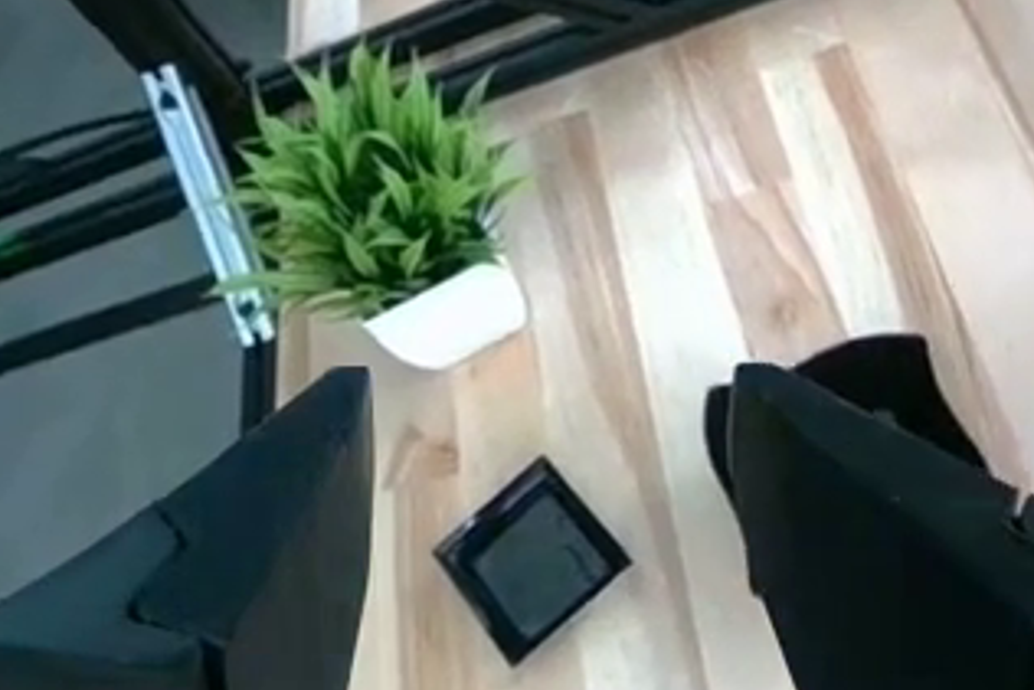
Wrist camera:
1. What depth would a depth sensor at the camera report for the square plate at (528, 557)?
Depth: 0.431 meters.
2. Ignore everything else; how wide is the square plate at (528, 557)?
0.059 meters
